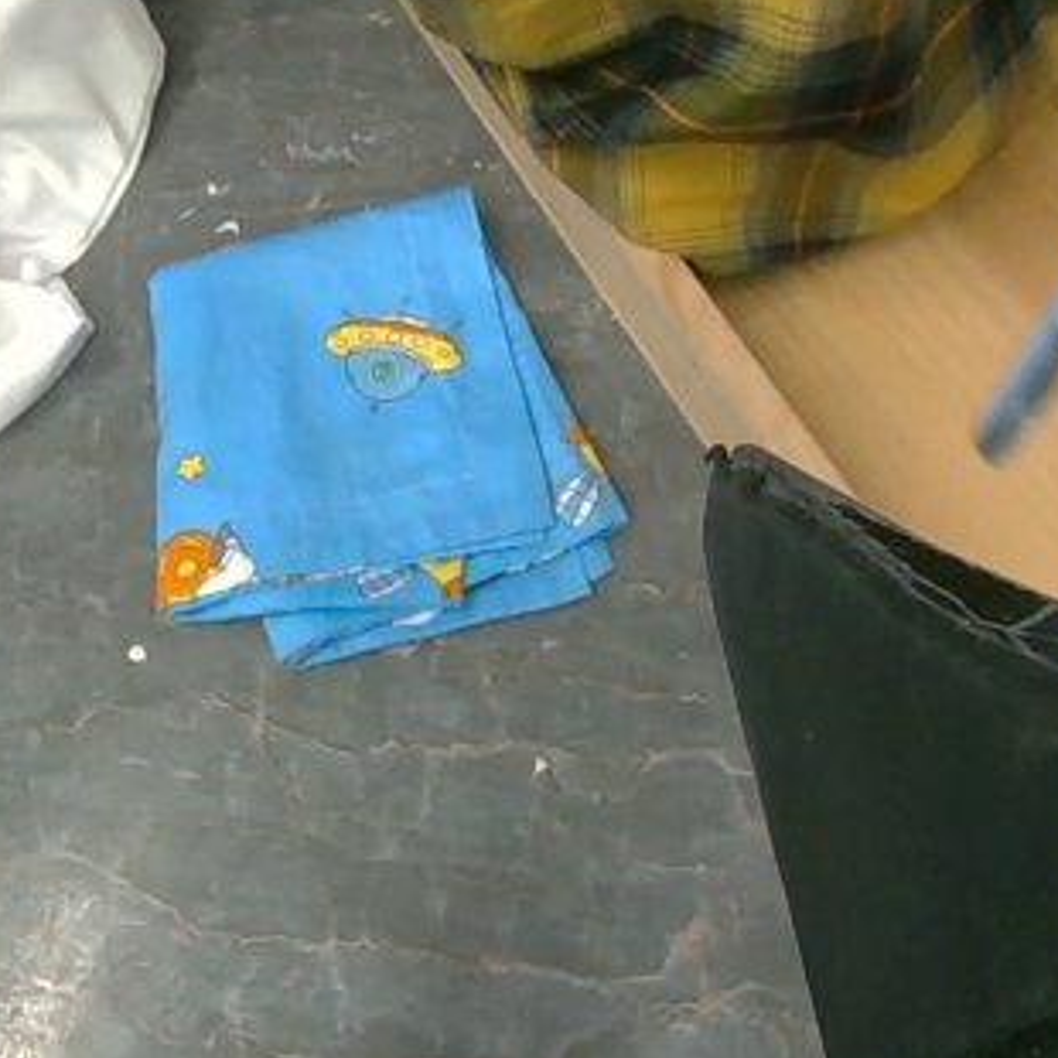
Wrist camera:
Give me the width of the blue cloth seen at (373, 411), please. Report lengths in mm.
around 168 millimeters
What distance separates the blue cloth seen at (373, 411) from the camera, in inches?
around 21.4 inches
